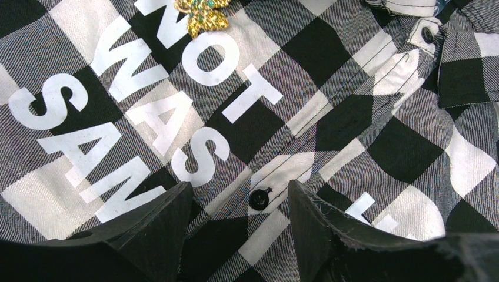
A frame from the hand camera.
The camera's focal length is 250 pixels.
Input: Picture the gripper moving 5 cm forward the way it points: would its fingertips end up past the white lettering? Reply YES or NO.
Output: YES
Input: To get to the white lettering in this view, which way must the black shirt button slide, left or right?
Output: left
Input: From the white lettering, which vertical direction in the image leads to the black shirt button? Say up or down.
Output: down
